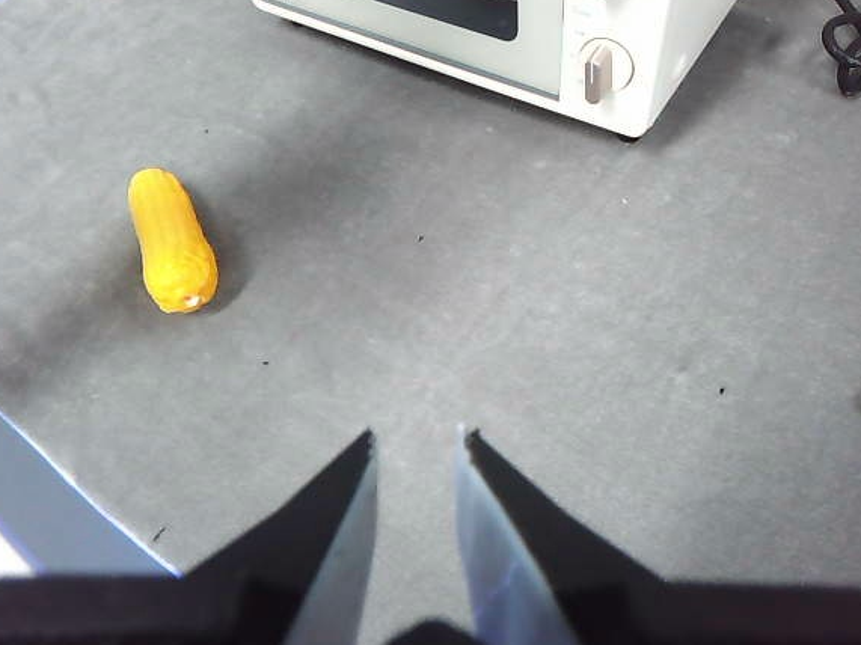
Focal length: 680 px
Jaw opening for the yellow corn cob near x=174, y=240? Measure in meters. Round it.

0.04 meters.

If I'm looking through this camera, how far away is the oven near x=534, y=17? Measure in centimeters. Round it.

43 centimeters.

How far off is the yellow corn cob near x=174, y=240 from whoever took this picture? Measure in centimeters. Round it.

45 centimeters.

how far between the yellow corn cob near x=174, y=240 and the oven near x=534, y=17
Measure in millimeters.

273 millimeters.

